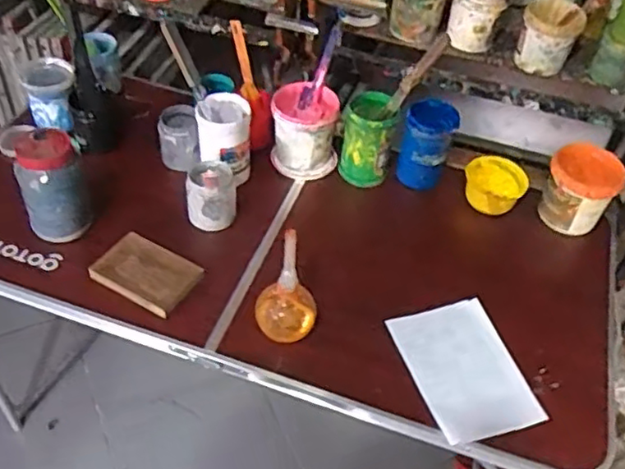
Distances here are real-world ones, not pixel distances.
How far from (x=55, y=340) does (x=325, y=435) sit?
71.1 cm

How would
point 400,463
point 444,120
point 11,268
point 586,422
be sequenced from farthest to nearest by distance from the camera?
point 400,463 → point 444,120 → point 11,268 → point 586,422

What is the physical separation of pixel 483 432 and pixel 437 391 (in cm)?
8.3

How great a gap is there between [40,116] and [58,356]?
2.191ft

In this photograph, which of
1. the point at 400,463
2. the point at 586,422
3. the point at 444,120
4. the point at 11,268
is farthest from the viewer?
the point at 400,463

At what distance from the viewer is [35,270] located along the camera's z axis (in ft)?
3.384

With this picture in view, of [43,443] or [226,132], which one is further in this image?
[43,443]

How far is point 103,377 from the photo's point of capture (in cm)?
161.1

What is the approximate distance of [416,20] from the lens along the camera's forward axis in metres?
1.377

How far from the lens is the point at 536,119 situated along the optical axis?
2.132 metres

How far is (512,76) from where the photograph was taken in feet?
4.664

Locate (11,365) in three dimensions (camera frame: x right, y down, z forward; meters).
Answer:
(-0.741, 0.322, 1.587)

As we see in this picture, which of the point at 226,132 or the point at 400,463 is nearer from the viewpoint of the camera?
the point at 226,132

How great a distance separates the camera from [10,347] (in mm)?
1587

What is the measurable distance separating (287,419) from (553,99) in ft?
3.138

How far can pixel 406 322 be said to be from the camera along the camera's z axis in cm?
101.7

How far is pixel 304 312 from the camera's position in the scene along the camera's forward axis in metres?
0.971

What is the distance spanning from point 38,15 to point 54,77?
485 mm

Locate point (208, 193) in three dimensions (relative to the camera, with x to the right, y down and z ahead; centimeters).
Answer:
(-17.3, -6.8, 106.6)

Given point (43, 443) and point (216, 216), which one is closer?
point (216, 216)

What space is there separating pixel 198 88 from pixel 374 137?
0.320 metres

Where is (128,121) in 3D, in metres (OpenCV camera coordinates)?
(-0.378, -0.231, 1.321)

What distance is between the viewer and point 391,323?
101.2 centimetres
